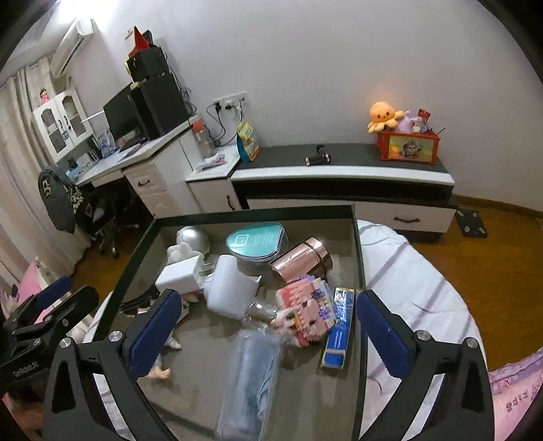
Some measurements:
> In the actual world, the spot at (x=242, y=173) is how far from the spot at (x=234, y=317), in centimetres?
About 98.7 cm
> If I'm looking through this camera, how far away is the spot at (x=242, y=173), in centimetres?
About 109.4 cm
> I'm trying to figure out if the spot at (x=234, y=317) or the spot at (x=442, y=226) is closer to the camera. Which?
The spot at (x=234, y=317)
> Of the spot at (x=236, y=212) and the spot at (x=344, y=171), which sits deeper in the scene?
The spot at (x=344, y=171)
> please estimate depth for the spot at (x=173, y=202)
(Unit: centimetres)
About 111.8 cm
